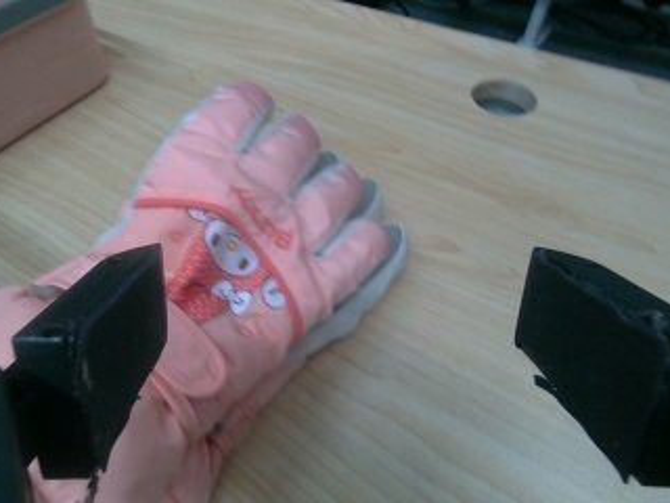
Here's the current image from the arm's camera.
Question: What's the depth to pixel (128, 382), in inches?
Answer: around 3.1 inches

Question: From this vantage point, how far off is pixel (45, 294), in inches?
Answer: around 5.2 inches

Question: Estimate depth: pixel (413, 229). (in inches)
Answer: around 11.1 inches

Question: Find the distance between pixel (499, 441) and the camera. (in inches)
Answer: around 8.1 inches

Question: Who is nearer to the camera, pixel (321, 468) or pixel (668, 227)?
Answer: pixel (321, 468)

Question: Give the 3D distance separating pixel (321, 468) and pixel (668, 227). (in inches)
Answer: around 9.8 inches

